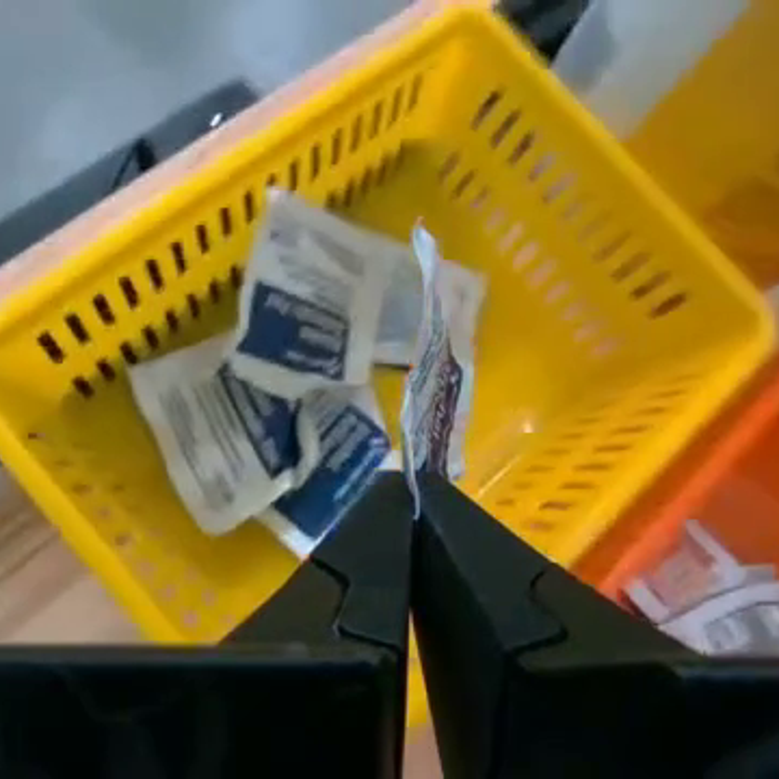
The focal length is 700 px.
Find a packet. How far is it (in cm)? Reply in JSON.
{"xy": [319, 271], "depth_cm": 18.5}
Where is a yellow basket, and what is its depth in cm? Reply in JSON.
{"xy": [449, 139], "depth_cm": 20.7}
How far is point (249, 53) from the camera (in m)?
1.201
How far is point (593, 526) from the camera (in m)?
0.146
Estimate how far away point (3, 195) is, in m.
1.066
